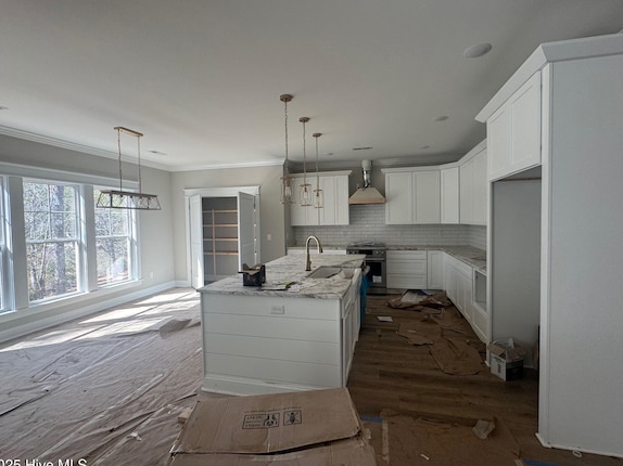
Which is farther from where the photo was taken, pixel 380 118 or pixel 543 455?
pixel 380 118

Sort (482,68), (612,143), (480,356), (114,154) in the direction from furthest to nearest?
1. (114,154)
2. (480,356)
3. (482,68)
4. (612,143)

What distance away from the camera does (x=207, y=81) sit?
247cm

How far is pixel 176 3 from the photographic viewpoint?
1590 millimetres

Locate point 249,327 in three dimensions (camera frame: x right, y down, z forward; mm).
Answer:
(-505, 776, 2344)

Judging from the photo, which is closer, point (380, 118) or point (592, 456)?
point (592, 456)

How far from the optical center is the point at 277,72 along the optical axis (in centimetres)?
231

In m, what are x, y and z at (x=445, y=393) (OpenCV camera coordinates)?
(1.12, 1.34, 2.31)

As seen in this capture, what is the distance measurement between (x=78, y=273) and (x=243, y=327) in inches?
152

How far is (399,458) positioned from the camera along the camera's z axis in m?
1.71

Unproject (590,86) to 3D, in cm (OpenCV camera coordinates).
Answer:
(162, -85, 154)

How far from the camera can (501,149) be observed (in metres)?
2.19

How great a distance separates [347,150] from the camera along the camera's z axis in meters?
4.95

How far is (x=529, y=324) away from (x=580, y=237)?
1.33 meters

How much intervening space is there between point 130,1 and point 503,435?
3.50 m

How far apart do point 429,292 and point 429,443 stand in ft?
12.2

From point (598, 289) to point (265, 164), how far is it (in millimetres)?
5291

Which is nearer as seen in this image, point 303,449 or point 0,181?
point 303,449

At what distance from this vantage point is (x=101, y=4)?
1.60 meters

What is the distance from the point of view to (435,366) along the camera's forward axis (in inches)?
108

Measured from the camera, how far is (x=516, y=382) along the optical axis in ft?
7.93

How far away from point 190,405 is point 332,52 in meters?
2.94

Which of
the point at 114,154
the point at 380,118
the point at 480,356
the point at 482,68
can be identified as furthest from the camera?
the point at 114,154
